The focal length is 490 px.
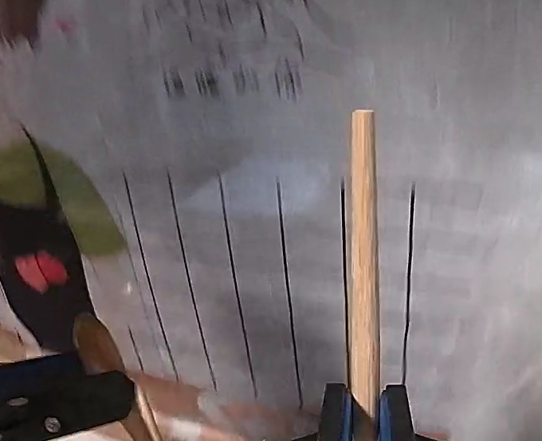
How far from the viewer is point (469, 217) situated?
259mm

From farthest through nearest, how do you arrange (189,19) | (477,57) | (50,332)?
(50,332) > (189,19) > (477,57)

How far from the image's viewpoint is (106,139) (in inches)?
13.47

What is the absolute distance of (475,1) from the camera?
0.212m

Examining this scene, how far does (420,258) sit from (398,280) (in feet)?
0.069

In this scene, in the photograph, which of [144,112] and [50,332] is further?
[50,332]

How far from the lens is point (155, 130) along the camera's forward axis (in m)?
0.322

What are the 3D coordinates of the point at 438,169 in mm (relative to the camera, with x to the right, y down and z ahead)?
(90, -29, 255)

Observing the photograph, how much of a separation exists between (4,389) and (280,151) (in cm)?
19.9

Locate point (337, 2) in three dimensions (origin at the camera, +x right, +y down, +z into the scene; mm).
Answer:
(31, -116, 241)

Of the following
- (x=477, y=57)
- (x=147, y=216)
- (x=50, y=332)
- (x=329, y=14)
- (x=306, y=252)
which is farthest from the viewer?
(x=50, y=332)

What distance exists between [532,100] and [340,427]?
0.657ft

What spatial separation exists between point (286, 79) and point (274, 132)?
33 millimetres

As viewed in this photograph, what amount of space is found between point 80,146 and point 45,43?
86mm

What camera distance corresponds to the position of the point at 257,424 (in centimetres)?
40.9

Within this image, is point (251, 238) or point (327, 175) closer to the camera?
point (327, 175)

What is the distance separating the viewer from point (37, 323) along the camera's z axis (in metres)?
0.493

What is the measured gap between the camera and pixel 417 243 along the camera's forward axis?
278 millimetres

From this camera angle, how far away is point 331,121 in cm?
27.1

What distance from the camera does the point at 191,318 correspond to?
1.253 feet

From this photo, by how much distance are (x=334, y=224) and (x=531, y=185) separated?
4.66 inches

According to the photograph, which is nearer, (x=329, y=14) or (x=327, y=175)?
(x=329, y=14)

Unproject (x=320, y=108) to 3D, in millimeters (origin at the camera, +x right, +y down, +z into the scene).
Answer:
(26, -63, 270)
